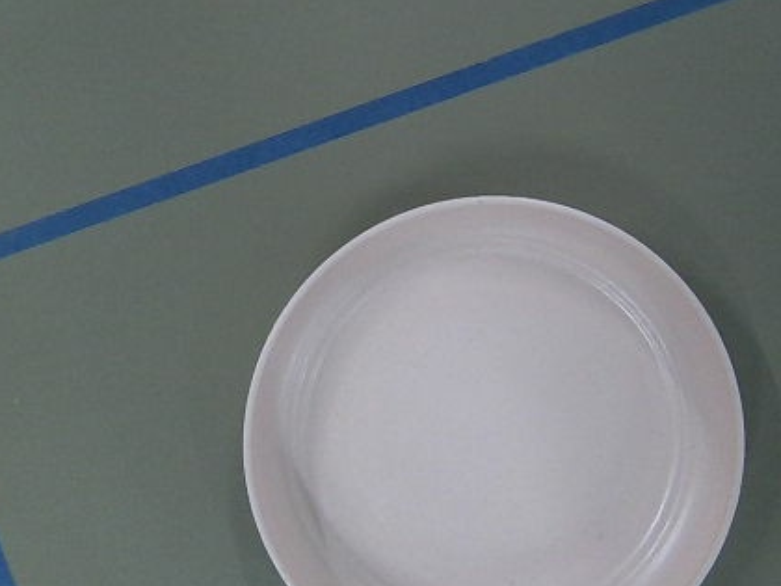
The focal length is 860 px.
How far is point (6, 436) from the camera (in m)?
0.38
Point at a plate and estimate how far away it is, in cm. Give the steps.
Position in the image: (495, 439)
Endpoints: (244, 444), (742, 444)
Apparent span = 742 − 244 = 498 px
Physical span ≈ 20.1 cm
Distance from the camera = focal length × physical span ÷ apparent span = 860 × 20.1 ÷ 498 = 34.7 cm
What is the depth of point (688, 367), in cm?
35.6
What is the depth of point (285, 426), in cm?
36.2
